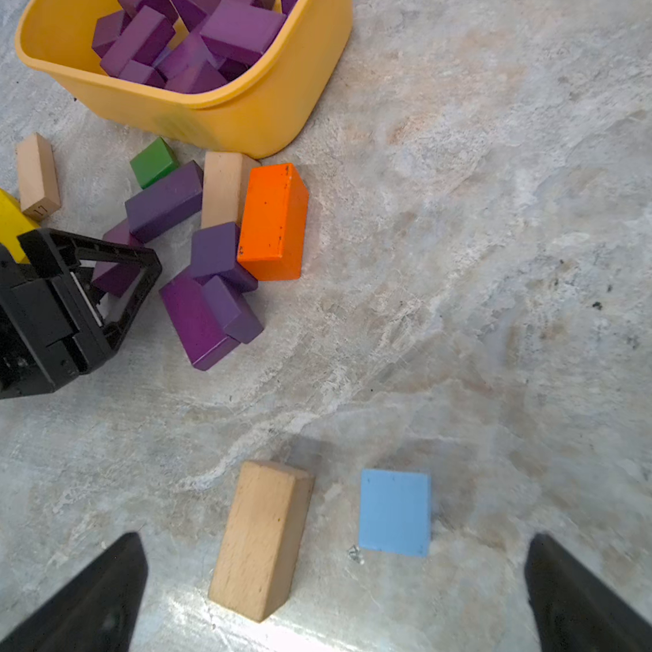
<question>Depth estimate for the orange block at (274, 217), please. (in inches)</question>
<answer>~10 inches</answer>
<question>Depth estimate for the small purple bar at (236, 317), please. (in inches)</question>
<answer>~9 inches</answer>
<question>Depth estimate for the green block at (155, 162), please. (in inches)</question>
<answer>~12 inches</answer>
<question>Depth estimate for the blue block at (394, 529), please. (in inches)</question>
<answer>~7 inches</answer>
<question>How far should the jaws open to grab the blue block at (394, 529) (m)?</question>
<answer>~0.03 metres</answer>
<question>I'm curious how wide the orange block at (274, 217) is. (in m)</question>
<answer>~0.04 metres</answer>
